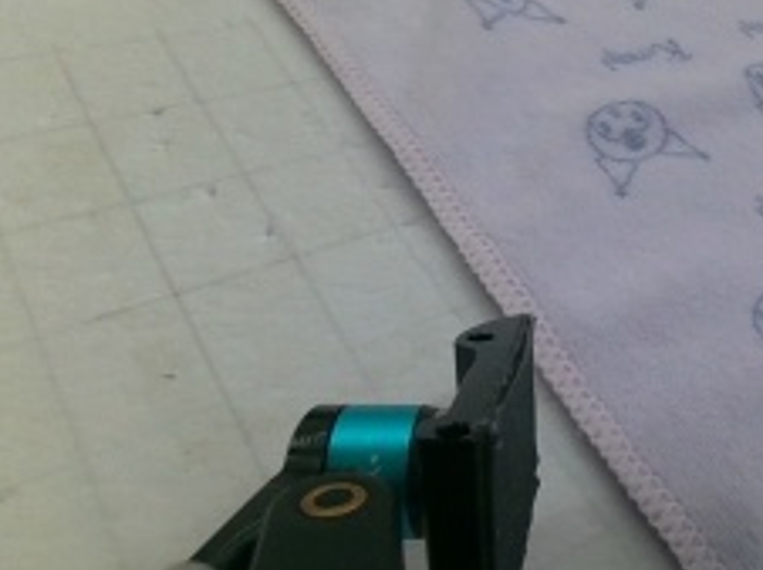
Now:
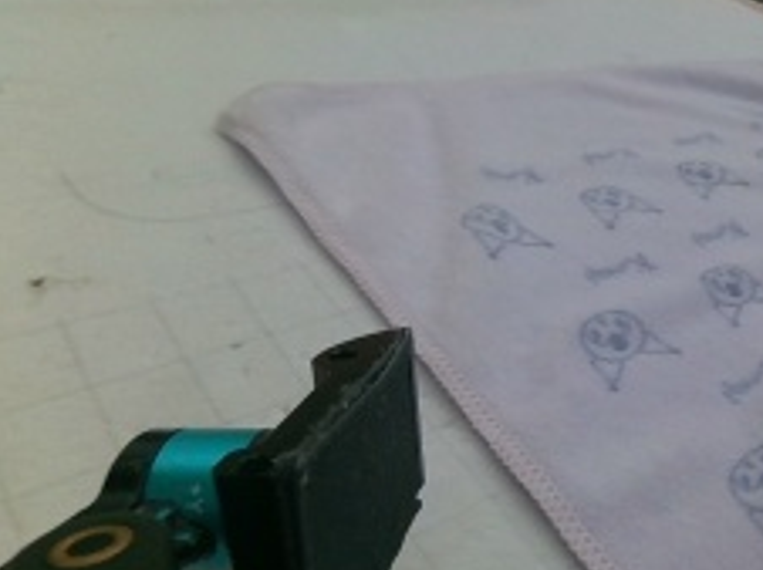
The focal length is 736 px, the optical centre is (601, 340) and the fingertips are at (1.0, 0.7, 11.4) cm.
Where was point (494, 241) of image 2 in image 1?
[491, 9]
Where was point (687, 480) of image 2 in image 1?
[700, 307]
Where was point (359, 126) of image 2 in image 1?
out of view
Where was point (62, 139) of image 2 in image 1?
out of view
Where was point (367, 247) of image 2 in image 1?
[331, 6]
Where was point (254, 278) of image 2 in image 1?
[189, 34]
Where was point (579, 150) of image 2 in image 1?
out of view
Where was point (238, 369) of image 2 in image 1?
[156, 139]
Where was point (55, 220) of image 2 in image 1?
out of view
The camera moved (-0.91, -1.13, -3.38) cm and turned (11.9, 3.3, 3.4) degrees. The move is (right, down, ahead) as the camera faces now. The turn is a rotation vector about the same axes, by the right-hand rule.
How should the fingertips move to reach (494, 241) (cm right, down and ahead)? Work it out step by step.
Match in image 1: (491, 9)
Lens distortion: small
With the camera's turn undone = (491, 9) rotated by (-11.9, -3.3, -3.4) degrees = (442, 185)
Disparity in y = 185 - 241 = -56 px
Pixels from centre = 185 - 340 = -155 px
Depth = (focal length × move down - pixels from centre × move ahead) / disparity = (736 × (-1.13) - (-155) × (-3.38)) / (-56) = (-831.68 - 523.9) / (-56) = -1355.58 / (-56) = 24.2 cm
Right of the camera = (x - centre x) × depth / focal length = (494 - 601) × 24.2 / 736 = -3.5 cm
Down from the camera = (y - centre y) × depth / focal length = (241 - 340) × 24.2 / 736 = -3.3 cm
From the fingertips = (right, down, depth) - fingertips = (-3.5, -3.3, 24.2) - (1.0, 0.7, 11.4) = (-4.5, -4.0, 12.8) cm
Would the fingertips close on that exact spot? no
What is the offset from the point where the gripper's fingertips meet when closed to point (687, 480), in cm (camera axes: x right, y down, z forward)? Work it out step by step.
Match in image 1: (700, 307)
Lens distortion: small
With the camera's turn undone = (700, 307) rotated by (-11.9, -3.3, -3.4) degrees = (660, 456)
Disparity in x = 660 - 687 = -27 px
Pixels from centre = 660 - 601 = 59 px
Depth = (focal length × move right - pixels from centre × move ahead) / disparity = (736 × (-0.91) - 59 × (-3.38)) / (-27) = (-669.76 - (-199.42)) / (-27) = -470.34 / (-27) = 17.4 cm
Right of the camera = (x - centre x) × depth / focal length = (687 - 601) × 17.4 / 736 = 2.0 cm
Down from the camera = (y - centre y) × depth / focal length = (480 - 340) × 17.4 / 736 = 3.3 cm
From the fingertips = (right, down, depth) - fingertips = (2.0, 3.3, 17.4) - (1.0, 0.7, 11.4) = (1.0, 2.6, 6.0) cm
Would the fingertips close on that exact spot? no
